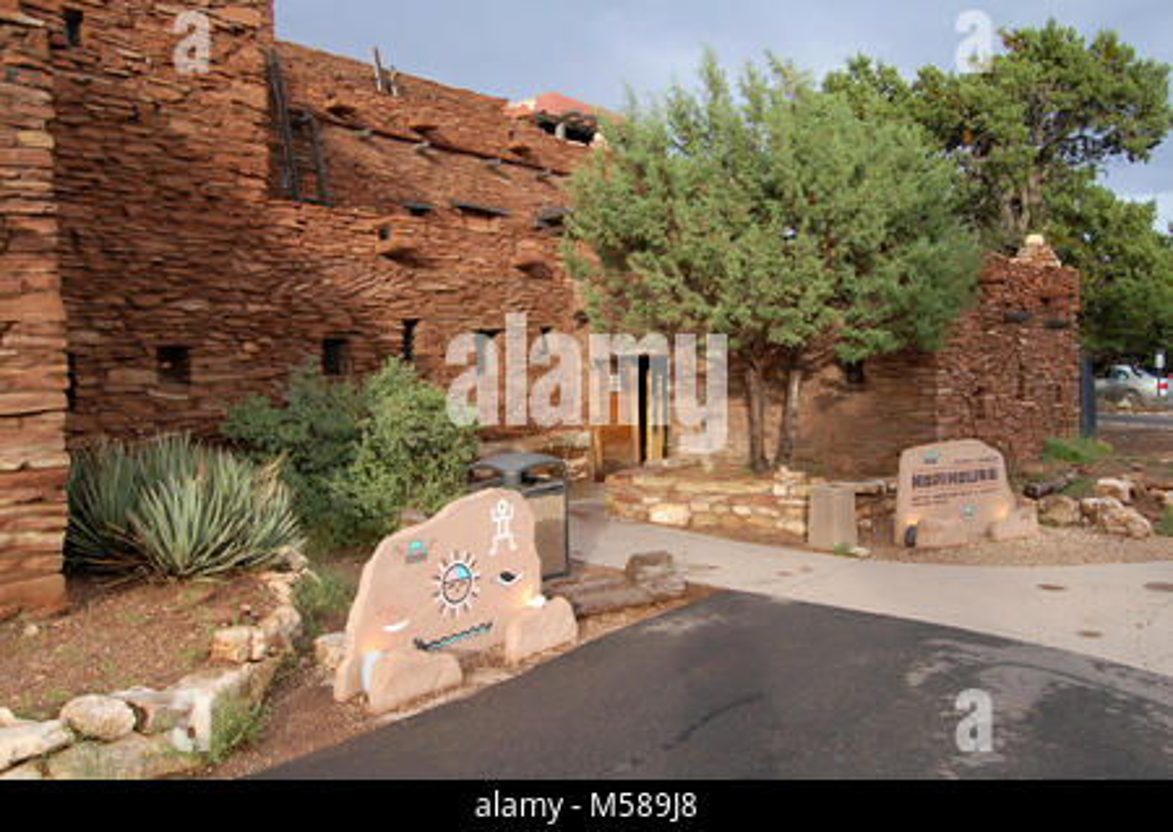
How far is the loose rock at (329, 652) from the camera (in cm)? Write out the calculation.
Endpoints: (328, 633), (328, 672)
True size ≈ 25.5 cm
Size in pixels = 672 − 633 = 39 px
Focal length ≈ 830 px
Distance from the camera = focal length × true size ÷ size in pixels = 830 × 25.5 ÷ 39 = 542.7 cm
